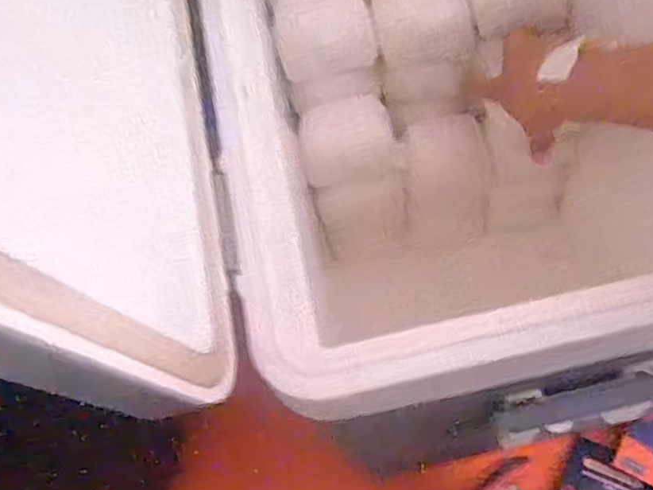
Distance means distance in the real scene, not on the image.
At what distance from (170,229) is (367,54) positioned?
1.015ft

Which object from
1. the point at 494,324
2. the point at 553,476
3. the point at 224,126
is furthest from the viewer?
the point at 553,476

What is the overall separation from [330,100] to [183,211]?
0.276 m

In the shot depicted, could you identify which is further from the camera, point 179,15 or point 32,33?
point 179,15

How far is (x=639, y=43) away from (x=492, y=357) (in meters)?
0.231

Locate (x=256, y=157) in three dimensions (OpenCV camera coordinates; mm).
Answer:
(-36, -45, 334)

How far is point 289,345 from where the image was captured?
0.278 metres

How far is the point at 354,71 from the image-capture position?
538 millimetres

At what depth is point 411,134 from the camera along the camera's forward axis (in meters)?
0.565

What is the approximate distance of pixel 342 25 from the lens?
52.7 cm

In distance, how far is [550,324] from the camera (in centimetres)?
30.0

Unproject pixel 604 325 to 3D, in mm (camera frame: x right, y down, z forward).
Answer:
(143, 41, 296)

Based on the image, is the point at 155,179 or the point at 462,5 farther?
the point at 462,5

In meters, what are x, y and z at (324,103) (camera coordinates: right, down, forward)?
(0.000, -0.119, 0.539)

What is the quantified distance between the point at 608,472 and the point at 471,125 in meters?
0.348

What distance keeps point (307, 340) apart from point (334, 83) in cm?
31.1

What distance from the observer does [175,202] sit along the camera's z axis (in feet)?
0.975

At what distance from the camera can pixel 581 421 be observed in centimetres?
54.7

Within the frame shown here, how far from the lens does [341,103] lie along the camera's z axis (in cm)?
54.4

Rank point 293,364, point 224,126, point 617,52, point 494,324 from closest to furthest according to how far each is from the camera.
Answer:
point 293,364 → point 494,324 → point 224,126 → point 617,52

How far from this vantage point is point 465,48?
1.756 ft

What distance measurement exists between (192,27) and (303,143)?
7.19 inches
